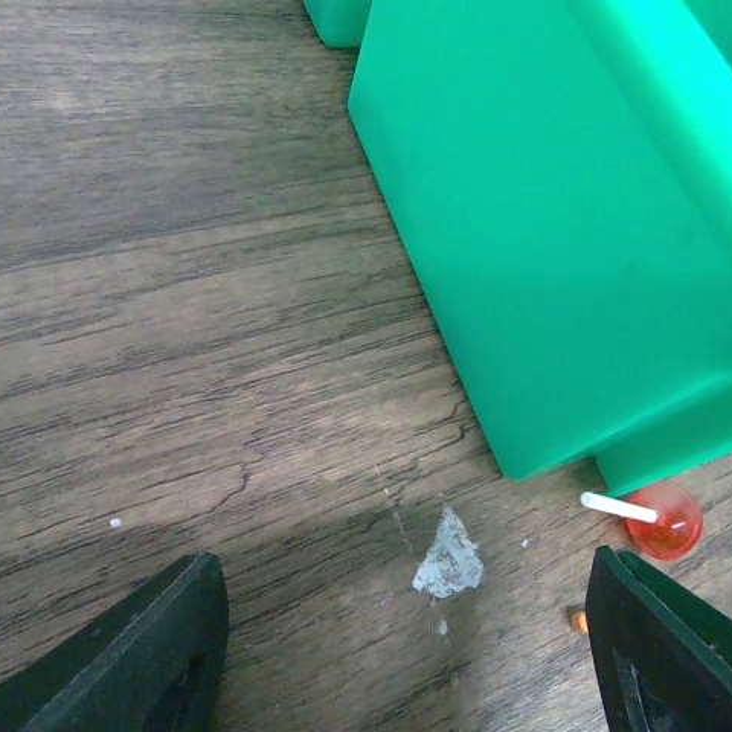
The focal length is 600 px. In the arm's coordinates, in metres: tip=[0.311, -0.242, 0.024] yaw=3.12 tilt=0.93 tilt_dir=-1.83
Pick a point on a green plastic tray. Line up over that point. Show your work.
Green plastic tray: pixel (653, 301)
Going straight down, the gripper lands at: (384, 597)
Error right in the picture ≈ 0.017 m
Error up in the picture ≈ 0.030 m
Picture right, in the arm's axes = (cos(yaw), sin(yaw)) = (cos(3.12), sin(3.12)) = (-1.000, 0.022)
Picture up, in the arm's axes = (-sin(yaw), cos(yaw)) = (-0.022, -1.000)
Move = error right × picture right + error up × picture up = 0.017 × (-1.000, 0.022) + 0.030 × (-0.022, -1.000) = (-0.018, -0.030) m
Target = tip + move = (0.311, -0.242) + (-0.018, -0.030) = (0.293, -0.272) m
Distance to move = √((-0.018)² + (-0.030)²) = 0.035 m
Lined up before the move (within 0.02 m)? 0.035 ≥ 0.02, so no
